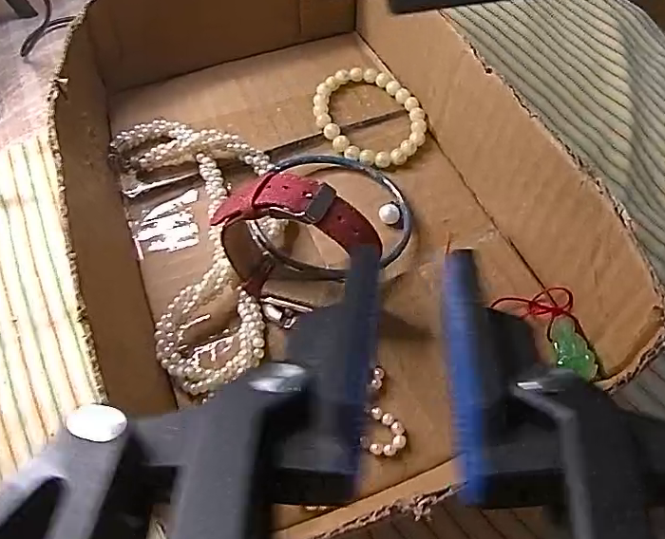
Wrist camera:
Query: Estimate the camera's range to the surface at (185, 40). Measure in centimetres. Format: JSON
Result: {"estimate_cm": 30.0}
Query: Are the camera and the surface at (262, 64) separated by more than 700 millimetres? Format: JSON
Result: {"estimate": false}
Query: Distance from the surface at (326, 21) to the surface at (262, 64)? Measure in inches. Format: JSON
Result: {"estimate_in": 1.8}
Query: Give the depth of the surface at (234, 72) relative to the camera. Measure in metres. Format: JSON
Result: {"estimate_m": 0.313}
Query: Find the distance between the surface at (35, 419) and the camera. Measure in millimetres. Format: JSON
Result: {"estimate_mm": 220}
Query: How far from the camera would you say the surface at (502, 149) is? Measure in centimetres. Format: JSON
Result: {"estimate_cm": 24.1}
